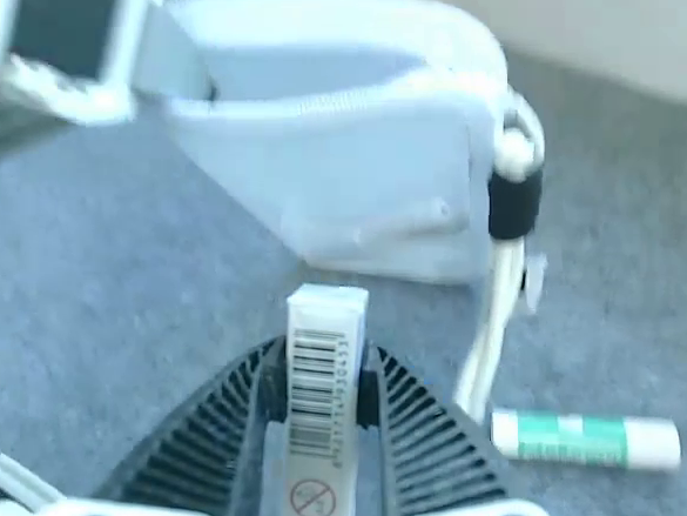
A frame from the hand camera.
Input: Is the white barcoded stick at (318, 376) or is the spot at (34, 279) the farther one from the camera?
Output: The spot at (34, 279) is the farther one.
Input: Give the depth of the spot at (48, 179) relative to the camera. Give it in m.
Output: Maybe 0.50 m.
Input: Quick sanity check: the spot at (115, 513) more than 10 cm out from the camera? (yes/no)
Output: No.
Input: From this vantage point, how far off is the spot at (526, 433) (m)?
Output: It's roughly 0.25 m from the lens.
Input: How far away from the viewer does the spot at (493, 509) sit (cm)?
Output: That's 7 cm.
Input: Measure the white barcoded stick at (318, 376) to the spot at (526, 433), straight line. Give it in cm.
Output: Approximately 17 cm.
